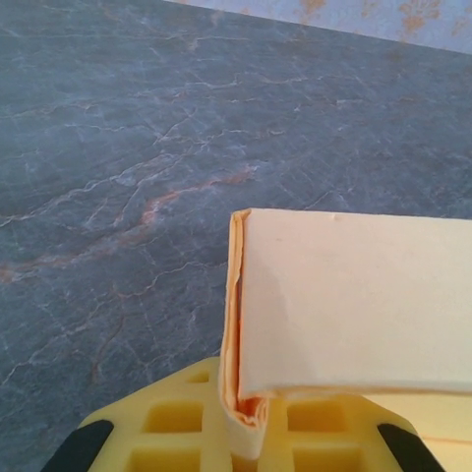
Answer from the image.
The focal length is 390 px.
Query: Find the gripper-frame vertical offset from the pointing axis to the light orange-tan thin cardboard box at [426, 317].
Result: 1.4 inches up
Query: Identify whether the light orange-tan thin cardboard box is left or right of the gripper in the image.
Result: Right
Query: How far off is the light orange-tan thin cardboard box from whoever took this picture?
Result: Approximately 2.2 inches
